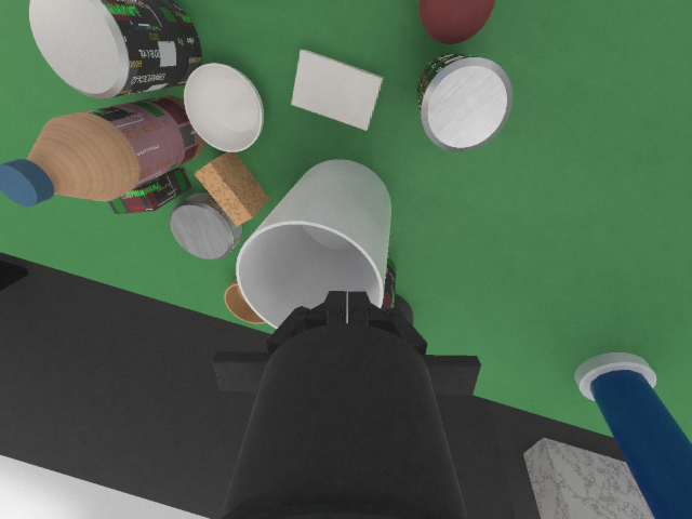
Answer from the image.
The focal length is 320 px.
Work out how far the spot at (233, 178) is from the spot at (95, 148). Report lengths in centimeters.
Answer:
12.5 cm
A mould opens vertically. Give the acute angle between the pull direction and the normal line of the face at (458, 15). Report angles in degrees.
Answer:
24°
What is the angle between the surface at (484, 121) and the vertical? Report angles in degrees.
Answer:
90°
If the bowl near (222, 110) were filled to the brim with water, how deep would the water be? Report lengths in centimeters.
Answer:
2.6 cm
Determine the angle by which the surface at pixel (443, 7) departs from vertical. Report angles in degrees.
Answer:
64°
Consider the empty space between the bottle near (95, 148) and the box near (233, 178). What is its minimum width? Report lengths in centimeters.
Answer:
1.9 cm
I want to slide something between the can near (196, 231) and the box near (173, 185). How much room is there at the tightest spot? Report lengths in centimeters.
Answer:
0.8 cm
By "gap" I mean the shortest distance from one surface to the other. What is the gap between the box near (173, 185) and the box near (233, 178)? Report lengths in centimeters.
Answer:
5.0 cm
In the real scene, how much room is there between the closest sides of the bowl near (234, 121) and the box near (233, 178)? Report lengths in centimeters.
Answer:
0.6 cm
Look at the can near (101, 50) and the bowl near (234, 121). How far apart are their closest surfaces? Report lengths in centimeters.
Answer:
0.5 cm
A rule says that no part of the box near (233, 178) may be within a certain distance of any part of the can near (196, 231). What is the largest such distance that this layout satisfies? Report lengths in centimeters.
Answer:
2.4 cm
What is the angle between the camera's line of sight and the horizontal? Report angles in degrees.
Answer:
55°
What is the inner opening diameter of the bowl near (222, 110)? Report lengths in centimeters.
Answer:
7.8 cm
